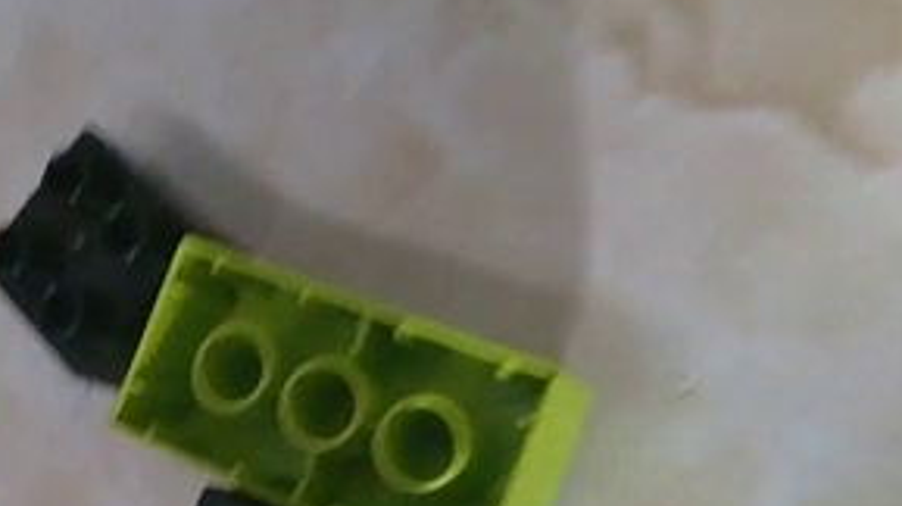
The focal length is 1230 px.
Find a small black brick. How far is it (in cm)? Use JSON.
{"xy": [76, 245], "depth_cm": 20.0}
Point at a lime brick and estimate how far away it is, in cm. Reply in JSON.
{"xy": [357, 413], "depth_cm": 17.2}
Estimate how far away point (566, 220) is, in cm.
18.7
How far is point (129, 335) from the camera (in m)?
0.19
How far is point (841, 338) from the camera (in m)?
0.17
